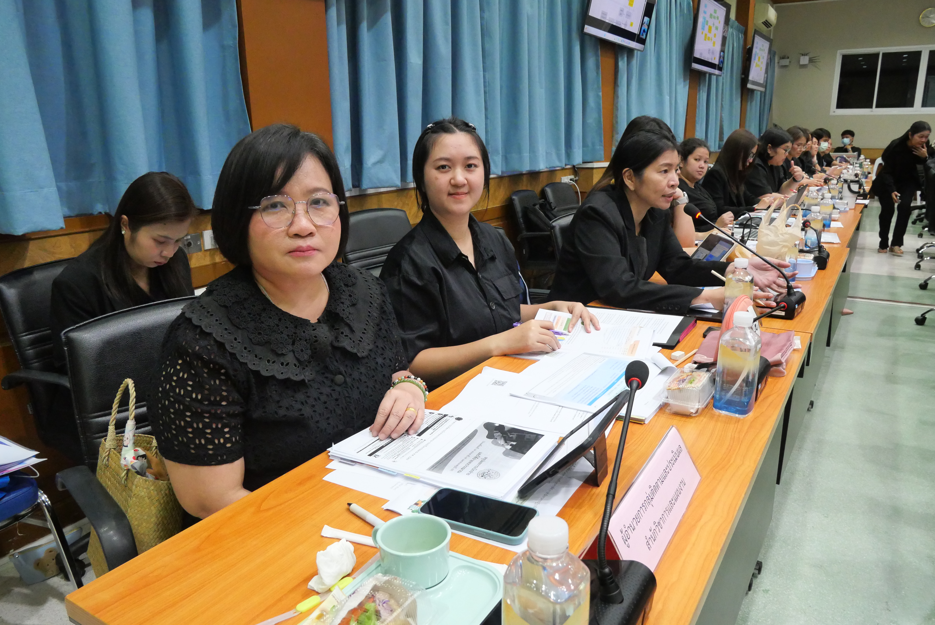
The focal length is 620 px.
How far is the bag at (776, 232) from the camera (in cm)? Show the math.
Opposite edges: (783, 203), (783, 261)
Actual span ≈ 22.9 cm
Apparent span = 261 - 203 = 58 px
Depth = focal length · actual span / apparent span = 620 · 22.9 / 58 = 244.8 cm
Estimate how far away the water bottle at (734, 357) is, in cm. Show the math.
Opposite edges: (743, 311), (732, 415)
Actual span ≈ 19.3 cm
Apparent span = √((743 - 732)² + (415 - 311)²) = 105 px
Depth = focal length · actual span / apparent span = 620 · 19.3 / 105 = 114.0 cm
